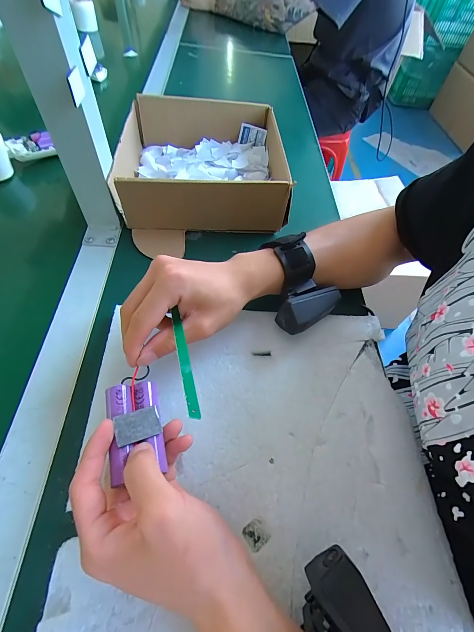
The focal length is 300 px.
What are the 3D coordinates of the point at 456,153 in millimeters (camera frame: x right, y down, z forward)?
(1597, -1187, 2169)

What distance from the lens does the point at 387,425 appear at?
263mm

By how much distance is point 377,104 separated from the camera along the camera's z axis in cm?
114.3

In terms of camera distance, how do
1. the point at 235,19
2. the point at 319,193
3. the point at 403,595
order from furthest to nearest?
the point at 235,19 > the point at 319,193 > the point at 403,595

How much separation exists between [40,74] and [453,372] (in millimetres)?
398

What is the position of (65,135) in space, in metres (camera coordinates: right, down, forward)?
(-0.164, -0.173, 0.286)

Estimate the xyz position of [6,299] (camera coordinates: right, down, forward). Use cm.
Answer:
(-45.5, -3.3, 58.9)

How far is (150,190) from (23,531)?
1.046 ft

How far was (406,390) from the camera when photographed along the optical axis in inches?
12.73

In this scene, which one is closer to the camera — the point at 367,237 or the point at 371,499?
the point at 371,499

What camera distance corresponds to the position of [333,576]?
0.175m

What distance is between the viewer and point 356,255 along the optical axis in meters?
0.321

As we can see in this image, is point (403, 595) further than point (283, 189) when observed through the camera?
No

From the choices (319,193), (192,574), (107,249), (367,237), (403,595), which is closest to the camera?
(192,574)

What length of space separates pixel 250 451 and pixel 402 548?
0.127 meters

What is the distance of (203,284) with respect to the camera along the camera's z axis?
0.230 meters

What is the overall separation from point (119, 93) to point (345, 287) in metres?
1.079

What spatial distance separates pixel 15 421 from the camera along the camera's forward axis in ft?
0.812

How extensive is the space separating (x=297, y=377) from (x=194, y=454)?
0.374ft

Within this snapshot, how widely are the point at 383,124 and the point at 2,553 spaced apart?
8.377 ft

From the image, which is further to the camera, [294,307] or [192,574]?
[294,307]

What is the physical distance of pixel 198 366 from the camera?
280 millimetres

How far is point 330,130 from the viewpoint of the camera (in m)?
1.178
